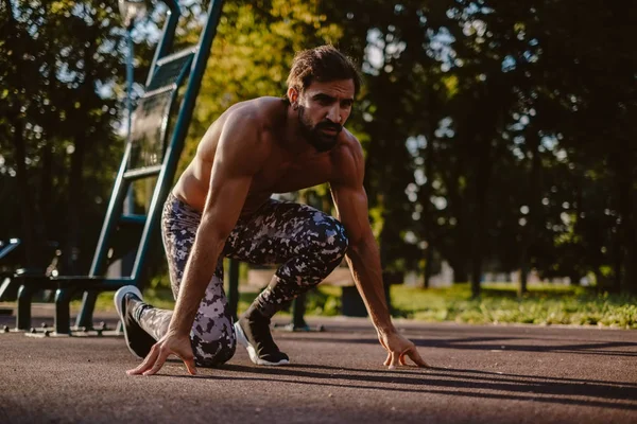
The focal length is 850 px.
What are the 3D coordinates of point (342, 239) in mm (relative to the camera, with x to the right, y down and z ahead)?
(126, 143, 4496)

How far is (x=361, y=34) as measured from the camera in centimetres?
1413

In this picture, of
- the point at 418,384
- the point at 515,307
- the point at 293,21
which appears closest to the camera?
the point at 418,384

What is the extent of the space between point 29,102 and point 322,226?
773 centimetres

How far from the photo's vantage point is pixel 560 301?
11164 mm

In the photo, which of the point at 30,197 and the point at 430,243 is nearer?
the point at 30,197

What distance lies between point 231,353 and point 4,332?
11.8 ft

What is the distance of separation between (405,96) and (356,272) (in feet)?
38.2

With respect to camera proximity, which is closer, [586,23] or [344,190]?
[344,190]

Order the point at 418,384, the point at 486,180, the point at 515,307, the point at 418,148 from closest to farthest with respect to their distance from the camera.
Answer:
the point at 418,384
the point at 515,307
the point at 486,180
the point at 418,148

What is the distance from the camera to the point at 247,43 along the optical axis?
19.6 m

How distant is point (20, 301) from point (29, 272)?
16.0 inches

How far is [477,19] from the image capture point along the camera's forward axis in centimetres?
1266

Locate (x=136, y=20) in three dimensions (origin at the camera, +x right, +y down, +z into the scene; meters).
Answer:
(-3.08, -3.24, 14.45)

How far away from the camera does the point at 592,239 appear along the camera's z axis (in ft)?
114

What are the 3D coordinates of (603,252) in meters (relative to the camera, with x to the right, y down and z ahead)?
(11.37, 1.63, 34.06)

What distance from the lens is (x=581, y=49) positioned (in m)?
11.2

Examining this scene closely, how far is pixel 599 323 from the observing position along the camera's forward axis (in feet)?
28.3

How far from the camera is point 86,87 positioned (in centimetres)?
1387

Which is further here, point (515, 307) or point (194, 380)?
point (515, 307)

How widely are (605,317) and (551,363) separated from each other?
4.10 metres

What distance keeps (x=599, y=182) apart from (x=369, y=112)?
18.7 meters

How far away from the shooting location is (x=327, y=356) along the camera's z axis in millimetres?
5371
